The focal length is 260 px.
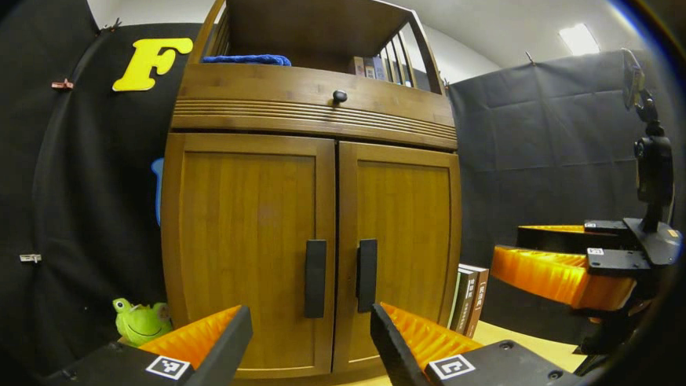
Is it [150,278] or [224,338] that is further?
[150,278]

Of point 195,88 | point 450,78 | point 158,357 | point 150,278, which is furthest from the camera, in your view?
point 450,78

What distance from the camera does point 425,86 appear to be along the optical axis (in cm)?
118.7

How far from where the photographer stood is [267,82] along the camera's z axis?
0.394 metres

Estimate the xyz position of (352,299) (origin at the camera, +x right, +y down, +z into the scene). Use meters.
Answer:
(0.021, 0.214, 0.411)

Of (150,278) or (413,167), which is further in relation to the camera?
(150,278)

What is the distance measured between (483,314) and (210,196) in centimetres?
139.9

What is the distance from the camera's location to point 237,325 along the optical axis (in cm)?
11.5

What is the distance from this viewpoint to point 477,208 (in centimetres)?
121.0

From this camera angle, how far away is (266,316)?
0.362 meters

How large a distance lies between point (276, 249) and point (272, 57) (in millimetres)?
431

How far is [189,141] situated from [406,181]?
15.46 inches

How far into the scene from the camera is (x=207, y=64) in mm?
357

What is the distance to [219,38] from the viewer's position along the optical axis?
20.65 inches

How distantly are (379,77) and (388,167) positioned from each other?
20.11 inches

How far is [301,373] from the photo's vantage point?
38.1 cm

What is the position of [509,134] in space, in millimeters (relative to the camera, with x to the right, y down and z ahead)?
(902, -346, 1099)

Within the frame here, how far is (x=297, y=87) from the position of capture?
1.354 feet

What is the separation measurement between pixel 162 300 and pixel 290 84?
84.7 centimetres

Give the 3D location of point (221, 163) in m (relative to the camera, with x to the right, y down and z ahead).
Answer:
(-0.186, -0.051, 0.352)

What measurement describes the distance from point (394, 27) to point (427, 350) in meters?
0.984

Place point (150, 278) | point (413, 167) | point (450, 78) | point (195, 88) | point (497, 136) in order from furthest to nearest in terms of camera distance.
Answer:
point (450, 78) > point (497, 136) > point (150, 278) > point (413, 167) > point (195, 88)

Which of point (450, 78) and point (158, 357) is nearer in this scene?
point (158, 357)
